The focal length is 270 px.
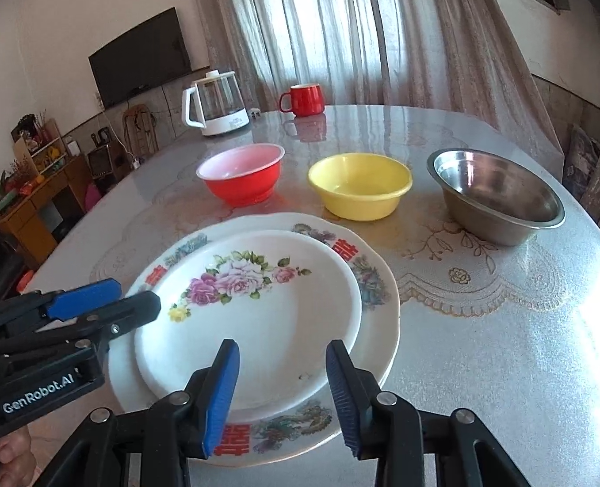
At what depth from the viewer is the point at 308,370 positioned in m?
0.141

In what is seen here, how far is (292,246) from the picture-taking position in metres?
0.215

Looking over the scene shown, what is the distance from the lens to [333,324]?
0.159 meters

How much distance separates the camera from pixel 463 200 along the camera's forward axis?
212mm

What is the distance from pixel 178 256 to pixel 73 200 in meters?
3.059

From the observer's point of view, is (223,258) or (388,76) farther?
(388,76)

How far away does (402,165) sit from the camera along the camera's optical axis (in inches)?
11.53

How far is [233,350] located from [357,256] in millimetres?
114

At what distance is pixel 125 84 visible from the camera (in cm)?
169.1

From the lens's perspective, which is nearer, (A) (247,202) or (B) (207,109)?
(A) (247,202)

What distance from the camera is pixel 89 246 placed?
0.343 metres

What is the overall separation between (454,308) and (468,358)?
44mm

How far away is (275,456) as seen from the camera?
0.091 m

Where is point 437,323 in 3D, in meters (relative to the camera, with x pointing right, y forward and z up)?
(0.105, 0.179, -0.057)

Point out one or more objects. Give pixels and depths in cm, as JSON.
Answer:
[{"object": "steel bowl", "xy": [498, 195], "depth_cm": 26.9}, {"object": "red mug", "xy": [303, 100], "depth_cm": 66.4}, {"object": "red bowl", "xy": [244, 178], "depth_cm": 29.8}, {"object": "yellow bowl", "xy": [360, 185], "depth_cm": 33.3}]

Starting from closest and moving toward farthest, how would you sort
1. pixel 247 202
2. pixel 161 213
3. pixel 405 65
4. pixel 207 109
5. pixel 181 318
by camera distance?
pixel 181 318 < pixel 247 202 < pixel 161 213 < pixel 207 109 < pixel 405 65

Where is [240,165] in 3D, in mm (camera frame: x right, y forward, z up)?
(-85, 381, 115)

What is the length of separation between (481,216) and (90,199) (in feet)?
9.936
